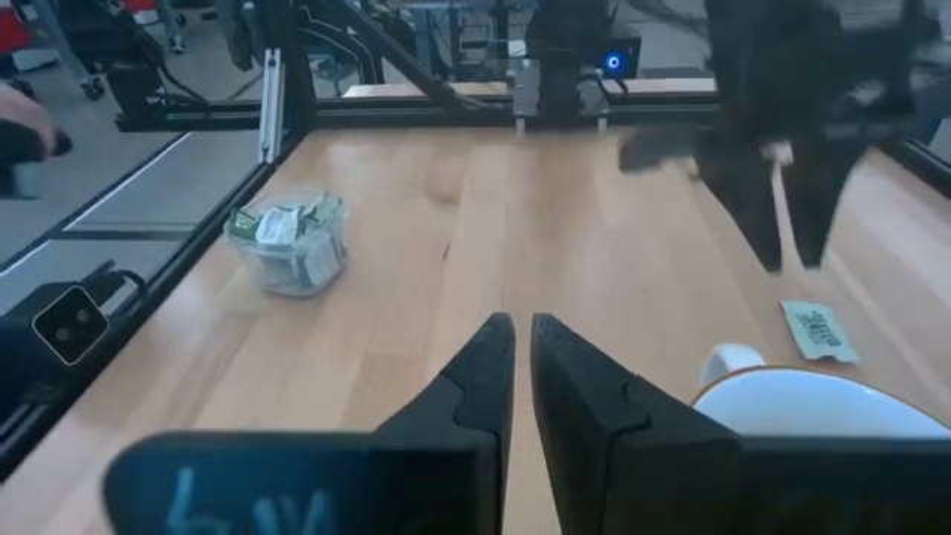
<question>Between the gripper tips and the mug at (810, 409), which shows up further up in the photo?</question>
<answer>The gripper tips.</answer>
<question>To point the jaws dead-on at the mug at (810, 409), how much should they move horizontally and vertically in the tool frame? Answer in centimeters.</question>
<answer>10.6 centimeters right / 4.9 centimeters down.</answer>
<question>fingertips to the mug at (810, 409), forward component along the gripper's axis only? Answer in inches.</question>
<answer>1.6 inches.</answer>
